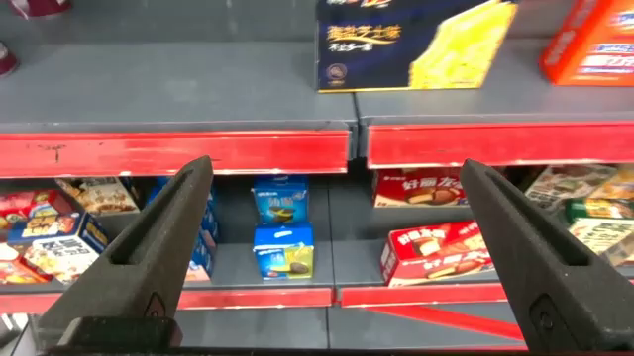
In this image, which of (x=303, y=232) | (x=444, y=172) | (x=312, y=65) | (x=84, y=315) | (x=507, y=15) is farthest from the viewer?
(x=444, y=172)

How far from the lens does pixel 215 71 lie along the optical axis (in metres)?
0.334

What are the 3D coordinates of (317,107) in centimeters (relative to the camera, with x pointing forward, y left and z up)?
(29.2, -0.2, 6.4)

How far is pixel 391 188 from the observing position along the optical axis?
0.664m

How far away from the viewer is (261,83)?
0.318 meters

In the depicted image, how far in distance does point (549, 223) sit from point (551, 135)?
24.2cm

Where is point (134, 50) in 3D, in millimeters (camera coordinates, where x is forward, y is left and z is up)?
(364, 205, 144)

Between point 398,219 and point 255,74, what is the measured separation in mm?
473

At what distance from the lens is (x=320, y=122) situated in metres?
0.279

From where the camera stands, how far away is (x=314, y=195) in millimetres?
732

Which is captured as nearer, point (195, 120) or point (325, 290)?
point (195, 120)

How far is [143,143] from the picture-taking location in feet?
0.923

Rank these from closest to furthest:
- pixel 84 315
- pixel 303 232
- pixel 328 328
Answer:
1. pixel 84 315
2. pixel 303 232
3. pixel 328 328

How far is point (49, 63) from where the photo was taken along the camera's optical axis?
0.348 meters

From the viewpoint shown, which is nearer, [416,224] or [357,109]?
[357,109]

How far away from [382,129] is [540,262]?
0.673 ft

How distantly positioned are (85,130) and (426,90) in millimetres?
310

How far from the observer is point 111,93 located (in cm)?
31.2

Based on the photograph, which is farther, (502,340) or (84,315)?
(502,340)

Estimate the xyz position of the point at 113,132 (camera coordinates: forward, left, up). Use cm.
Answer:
(28.5, 17.9, 4.1)

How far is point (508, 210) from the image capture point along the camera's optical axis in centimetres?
9.4

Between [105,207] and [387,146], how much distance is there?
0.640 meters

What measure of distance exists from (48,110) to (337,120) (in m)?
0.266
